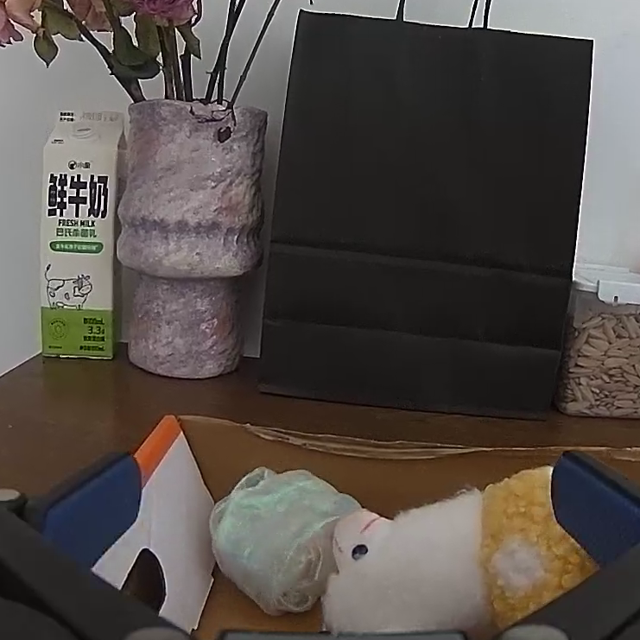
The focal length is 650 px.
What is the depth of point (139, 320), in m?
0.564
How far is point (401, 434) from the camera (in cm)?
49.2
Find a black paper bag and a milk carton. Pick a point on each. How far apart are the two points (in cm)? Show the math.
Black paper bag: at (431, 148), depth ≈ 51.0 cm
Milk carton: at (85, 168), depth ≈ 54.3 cm
Difference in the image plane ≈ 30.4 cm
Depth difference = 54.3 - 51.0 = 3.3 cm
Distance = sqrt(difference in the image plane^2 + depth difference^2) = sqrt(30.4^2 + 3.3^2) = 30.6 cm
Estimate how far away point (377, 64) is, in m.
0.506
